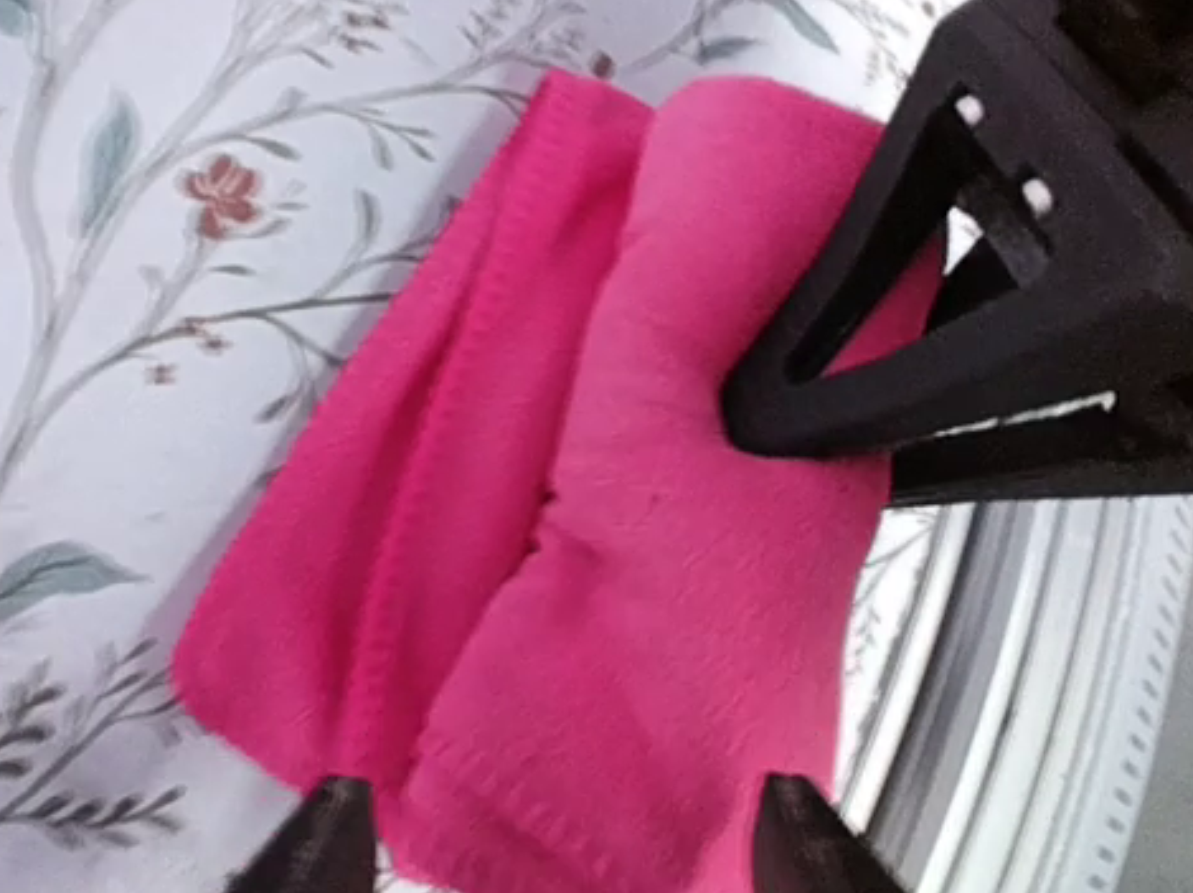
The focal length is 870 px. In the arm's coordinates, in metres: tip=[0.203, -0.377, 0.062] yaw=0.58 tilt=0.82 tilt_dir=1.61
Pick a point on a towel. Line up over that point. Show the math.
Towel: pixel (516, 599)
Spot straight below the gripper: (505, 786)
Gap right in the picture ~ 0.006 m
Gap up in the picture ~ 0.026 m
Picture right, in the arm's axes = (cos(yaw), sin(yaw)) = (cos(0.58), sin(0.58)) = (0.836, 0.548)
Picture up, in the arm's axes = (-sin(yaw), cos(yaw)) = (-0.548, 0.836)
Move = gap right * picture right + gap up * picture up = 0.006 * (0.836, 0.548) + 0.026 * (-0.548, 0.836) = (-0.009, 0.025) m
Goal = tip + move = (0.203, -0.377) + (-0.009, 0.025) = (0.194, -0.352) m
Distance to move = sqrt((-0.009)**2 + 0.025**2) = 0.027 m
Lined up before the move (within 0.02 m)? 0.027 >= 0.02, so no
